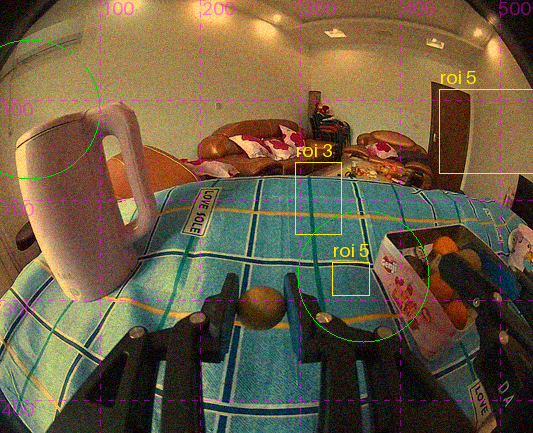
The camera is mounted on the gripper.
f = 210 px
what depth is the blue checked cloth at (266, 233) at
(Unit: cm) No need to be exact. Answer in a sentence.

The range from the camera to the blue checked cloth at (266, 233) is 26 cm.

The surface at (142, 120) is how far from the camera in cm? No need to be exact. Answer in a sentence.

The distance from the camera to the surface at (142, 120) is 162 cm.

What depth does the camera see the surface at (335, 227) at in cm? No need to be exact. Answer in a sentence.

The distance between the lens and the surface at (335, 227) is 27 cm.

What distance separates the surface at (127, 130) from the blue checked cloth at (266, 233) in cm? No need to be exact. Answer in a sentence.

The distance from the surface at (127, 130) to the blue checked cloth at (266, 233) is 21 cm.

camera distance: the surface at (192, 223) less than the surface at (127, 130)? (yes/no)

No.

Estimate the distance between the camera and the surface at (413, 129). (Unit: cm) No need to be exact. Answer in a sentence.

From the viewpoint of this photo, the surface at (413, 129) is 269 cm away.

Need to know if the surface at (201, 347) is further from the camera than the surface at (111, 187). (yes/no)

No.

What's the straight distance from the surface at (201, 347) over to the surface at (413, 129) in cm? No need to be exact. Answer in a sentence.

Measured in 3D, the distance from the surface at (201, 347) to the surface at (413, 129) is 437 cm.

